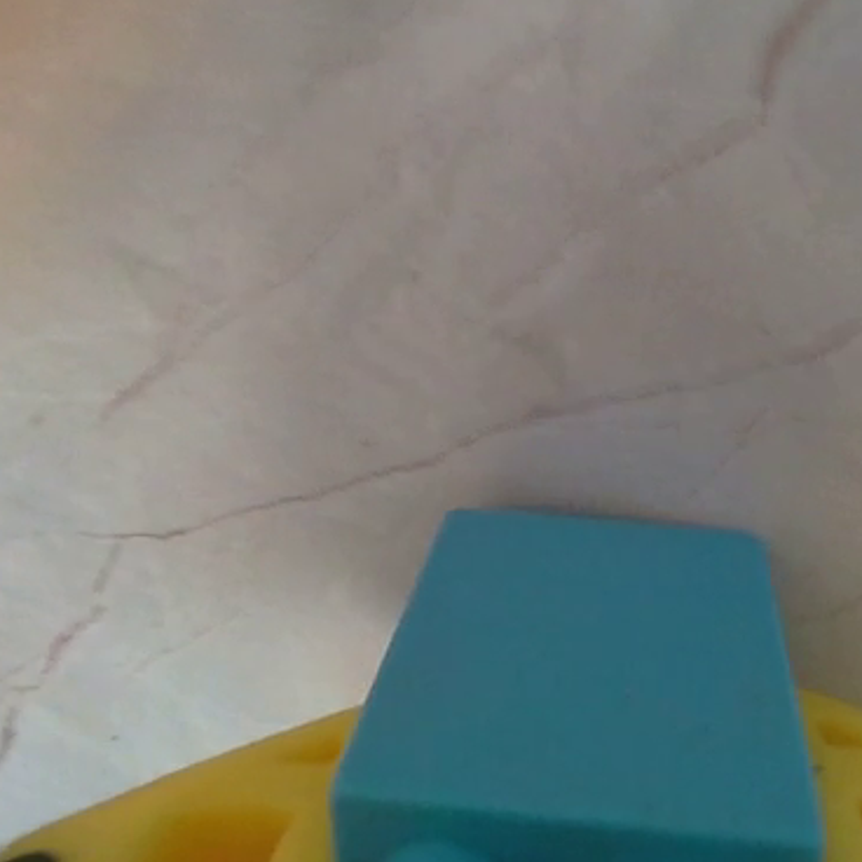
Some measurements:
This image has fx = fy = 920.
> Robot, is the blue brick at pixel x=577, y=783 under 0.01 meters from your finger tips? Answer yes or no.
No.
